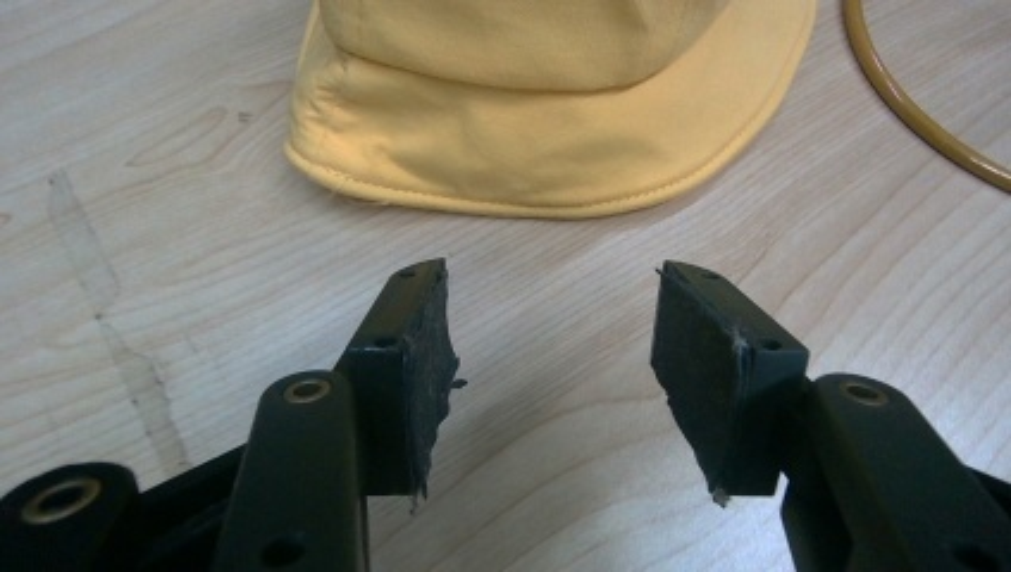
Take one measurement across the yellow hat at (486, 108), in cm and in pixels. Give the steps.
Physical size ≈ 15.8 cm
Endpoints: (294, 108), (776, 108)
Size in the image = 776 - 294 = 482 px
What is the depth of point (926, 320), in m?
0.156
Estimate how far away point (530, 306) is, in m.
0.158
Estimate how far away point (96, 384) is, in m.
0.148
